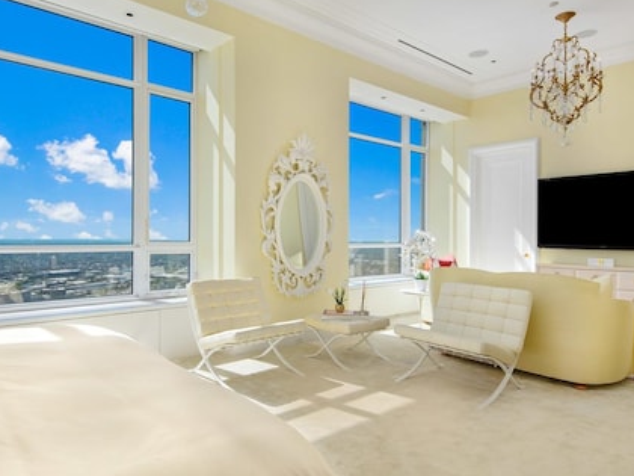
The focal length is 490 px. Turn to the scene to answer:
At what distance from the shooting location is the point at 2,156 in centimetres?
383

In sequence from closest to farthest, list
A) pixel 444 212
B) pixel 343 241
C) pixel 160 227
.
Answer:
pixel 160 227 < pixel 343 241 < pixel 444 212

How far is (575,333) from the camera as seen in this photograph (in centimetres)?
385

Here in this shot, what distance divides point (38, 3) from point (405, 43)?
3.96m

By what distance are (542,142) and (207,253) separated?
481cm

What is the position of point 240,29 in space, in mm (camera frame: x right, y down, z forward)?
(-745, -1991, 4821)

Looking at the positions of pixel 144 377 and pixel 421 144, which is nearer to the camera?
pixel 144 377

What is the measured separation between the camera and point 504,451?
8.82ft

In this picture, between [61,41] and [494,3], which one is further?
[494,3]

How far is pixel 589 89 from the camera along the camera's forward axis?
20.8 feet

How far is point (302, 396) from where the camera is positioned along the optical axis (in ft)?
11.6

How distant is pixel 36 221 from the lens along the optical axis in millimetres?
3995

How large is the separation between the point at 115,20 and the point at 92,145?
1104 millimetres

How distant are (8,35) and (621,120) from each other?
21.5 feet

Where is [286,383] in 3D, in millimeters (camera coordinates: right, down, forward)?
(-252, 1157, 3856)

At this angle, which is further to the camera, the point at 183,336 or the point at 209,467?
the point at 183,336

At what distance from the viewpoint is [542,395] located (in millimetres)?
3700

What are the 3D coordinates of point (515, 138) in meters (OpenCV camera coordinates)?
(2.76, -1.38, 7.22)

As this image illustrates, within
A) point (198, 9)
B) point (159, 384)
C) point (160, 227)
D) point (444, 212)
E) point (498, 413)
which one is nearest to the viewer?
point (159, 384)

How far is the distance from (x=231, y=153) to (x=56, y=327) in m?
2.71

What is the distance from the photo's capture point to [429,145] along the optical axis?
813 cm

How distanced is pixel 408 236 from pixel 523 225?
1583mm

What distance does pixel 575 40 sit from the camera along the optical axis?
18.7ft
